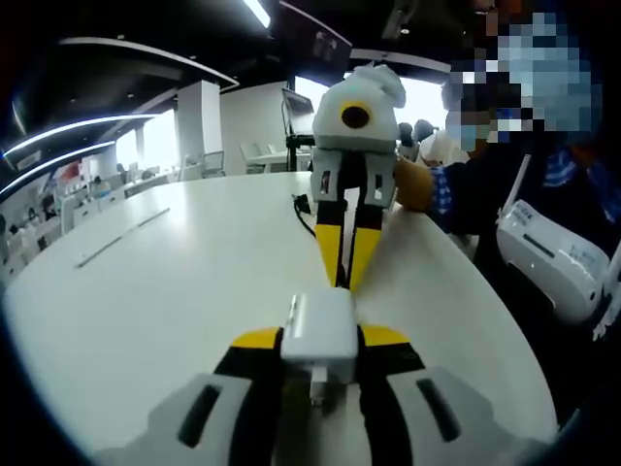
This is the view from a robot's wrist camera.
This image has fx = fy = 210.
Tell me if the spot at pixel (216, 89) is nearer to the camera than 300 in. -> yes
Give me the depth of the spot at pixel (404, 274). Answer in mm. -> about 177 mm
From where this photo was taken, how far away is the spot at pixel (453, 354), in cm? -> about 9.1 cm
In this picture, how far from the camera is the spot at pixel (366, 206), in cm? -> about 16.7 cm
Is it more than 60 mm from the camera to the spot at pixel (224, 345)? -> yes
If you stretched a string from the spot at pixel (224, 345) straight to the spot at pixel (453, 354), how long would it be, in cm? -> about 15.0 cm
